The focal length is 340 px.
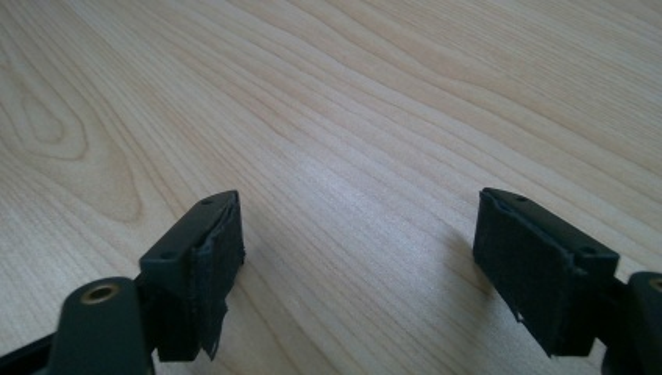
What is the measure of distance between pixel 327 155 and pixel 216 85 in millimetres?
60

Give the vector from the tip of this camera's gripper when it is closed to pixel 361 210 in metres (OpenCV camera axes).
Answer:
(0.002, 0.002, 0.008)

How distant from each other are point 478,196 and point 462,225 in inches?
0.58

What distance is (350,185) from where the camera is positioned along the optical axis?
0.13m

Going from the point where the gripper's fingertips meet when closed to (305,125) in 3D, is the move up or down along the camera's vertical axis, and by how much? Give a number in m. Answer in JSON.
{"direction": "up", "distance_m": 0.031}

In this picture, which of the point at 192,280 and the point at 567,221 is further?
the point at 567,221

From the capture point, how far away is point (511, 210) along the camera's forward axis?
0.263ft

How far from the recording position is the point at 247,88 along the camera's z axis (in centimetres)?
14.7

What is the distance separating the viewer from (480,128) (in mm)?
140

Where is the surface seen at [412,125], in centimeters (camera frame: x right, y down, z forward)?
(3.4, -2.5, 13.9)

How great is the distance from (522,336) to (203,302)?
9.3 cm

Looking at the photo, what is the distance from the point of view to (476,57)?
158 millimetres

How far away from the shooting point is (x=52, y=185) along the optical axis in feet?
0.40

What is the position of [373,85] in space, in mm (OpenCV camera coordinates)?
(19, -45, 149)

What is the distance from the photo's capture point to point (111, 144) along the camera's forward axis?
0.13 m

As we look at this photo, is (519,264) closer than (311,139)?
Yes

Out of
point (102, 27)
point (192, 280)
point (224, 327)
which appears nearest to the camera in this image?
point (192, 280)

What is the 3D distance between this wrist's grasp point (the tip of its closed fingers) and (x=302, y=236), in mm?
21

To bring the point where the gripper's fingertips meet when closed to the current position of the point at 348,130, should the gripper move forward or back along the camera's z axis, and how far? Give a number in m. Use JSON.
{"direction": "forward", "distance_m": 0.025}

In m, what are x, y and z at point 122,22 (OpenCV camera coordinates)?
(-0.103, -0.082, 0.168)

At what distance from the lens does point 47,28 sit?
0.17m

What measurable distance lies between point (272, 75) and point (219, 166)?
5.0 centimetres

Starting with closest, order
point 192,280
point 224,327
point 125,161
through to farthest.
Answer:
point 192,280, point 224,327, point 125,161

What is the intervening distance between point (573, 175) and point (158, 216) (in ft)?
0.51

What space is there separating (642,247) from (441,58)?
10.7cm

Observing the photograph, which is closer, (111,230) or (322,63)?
(111,230)

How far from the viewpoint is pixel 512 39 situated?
16.4 centimetres
